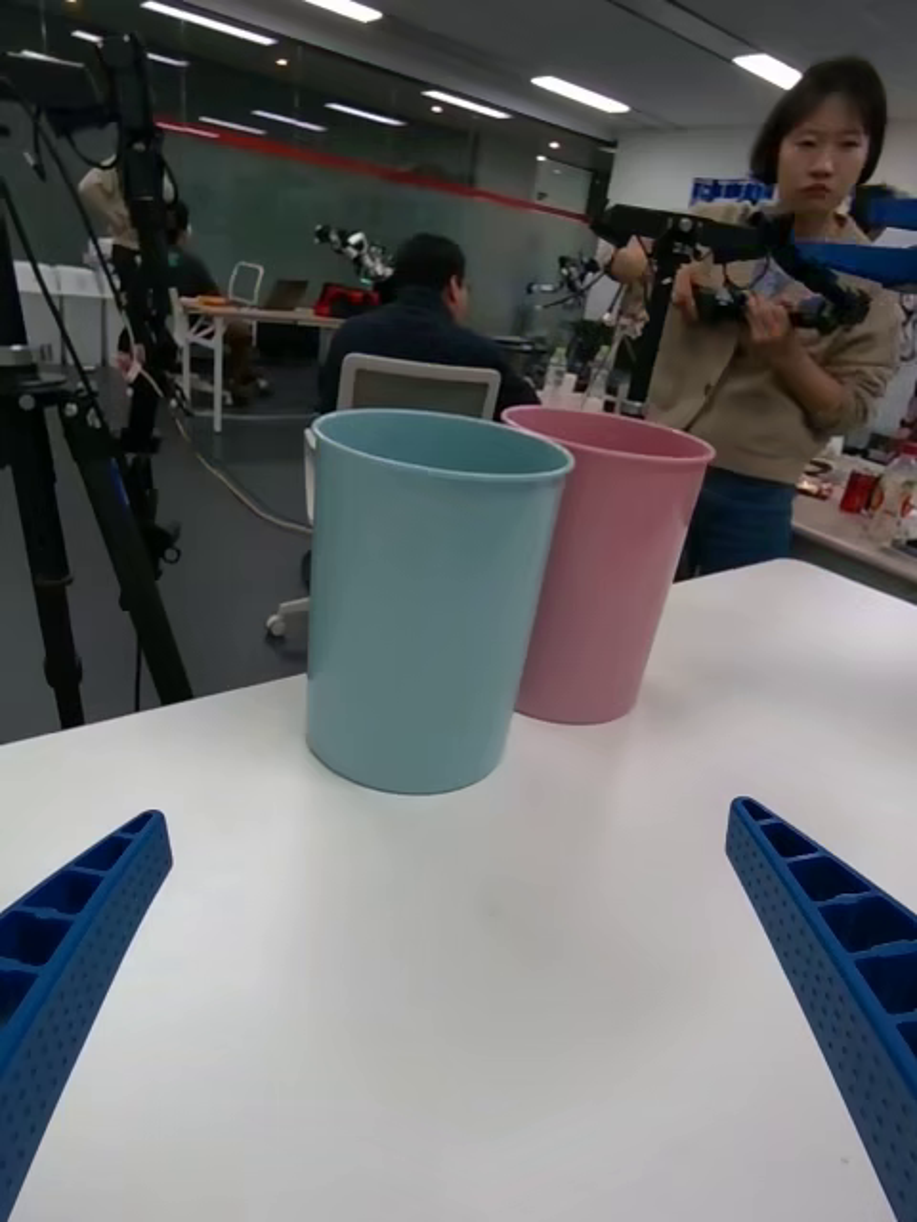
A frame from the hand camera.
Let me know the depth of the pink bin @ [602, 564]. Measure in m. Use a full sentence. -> The camera is separated from the pink bin @ [602, 564] by 0.514 m.
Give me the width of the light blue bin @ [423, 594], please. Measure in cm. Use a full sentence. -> The light blue bin @ [423, 594] measures 13.4 cm across.
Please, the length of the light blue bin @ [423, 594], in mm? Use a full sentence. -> The actual length of the light blue bin @ [423, 594] is close to 252 mm.
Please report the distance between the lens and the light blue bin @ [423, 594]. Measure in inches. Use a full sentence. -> From the lens, the light blue bin @ [423, 594] is about 15.8 in away.
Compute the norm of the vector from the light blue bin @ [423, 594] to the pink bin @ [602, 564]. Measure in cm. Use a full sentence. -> The light blue bin @ [423, 594] and the pink bin @ [602, 564] sit about 16.5 cm from each other.
